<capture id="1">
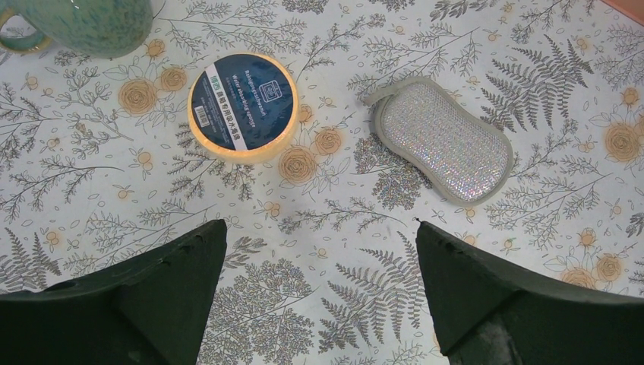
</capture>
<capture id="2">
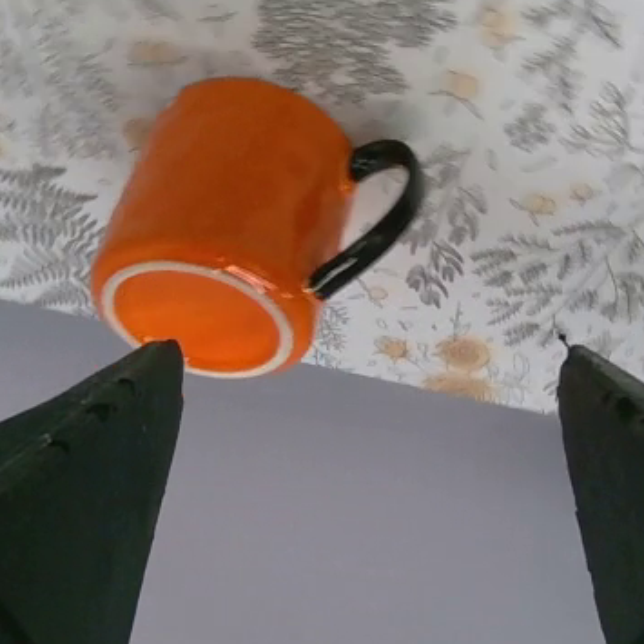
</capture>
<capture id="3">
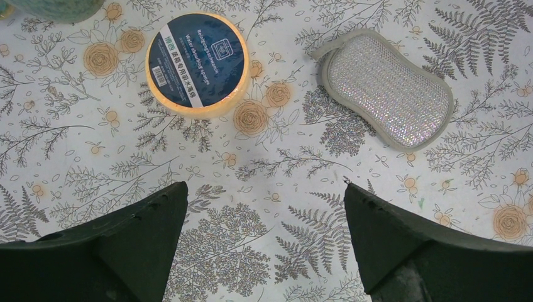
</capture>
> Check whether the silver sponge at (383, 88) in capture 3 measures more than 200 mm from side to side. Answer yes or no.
No.
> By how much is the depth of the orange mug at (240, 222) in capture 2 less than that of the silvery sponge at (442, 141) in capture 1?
77 mm.
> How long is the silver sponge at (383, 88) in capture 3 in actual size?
About 159 mm.
